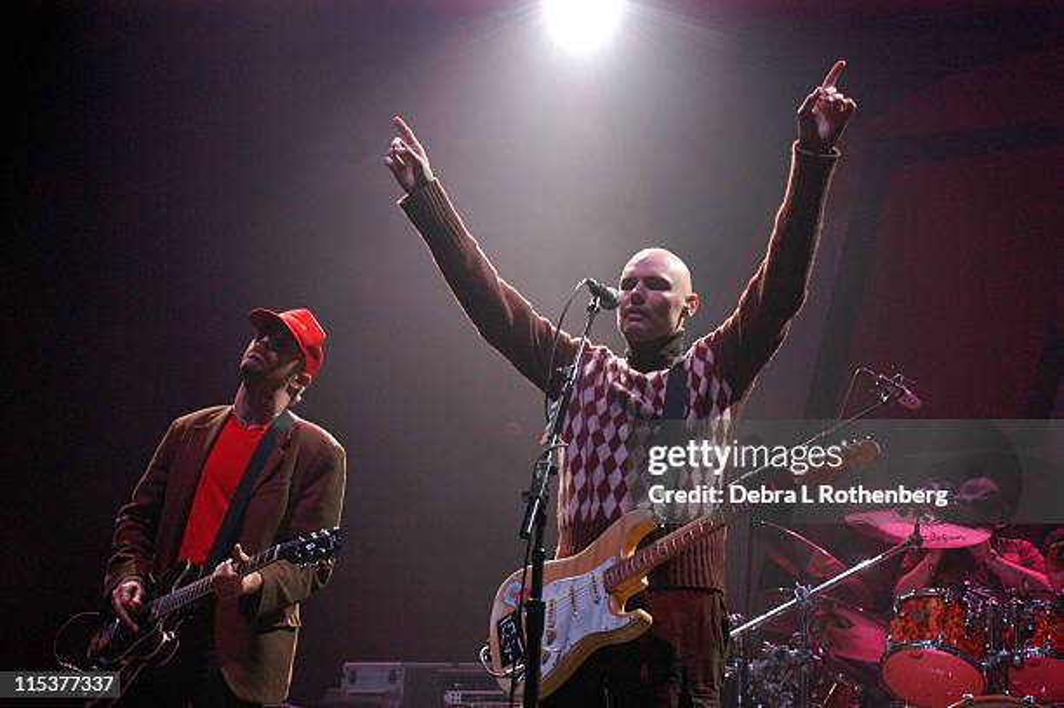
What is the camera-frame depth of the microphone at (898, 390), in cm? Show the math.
Edge pixels: (875, 385), (921, 400)
Real size across the view ≈ 23.0 cm
Size in pixels = √((921 - 875)² + (400 - 385)²) = 48 px
Focal length ≈ 1050 px
Distance from the camera = focal length · real size / size in pixels = 1050 · 23.0 / 48 = 503.1 cm
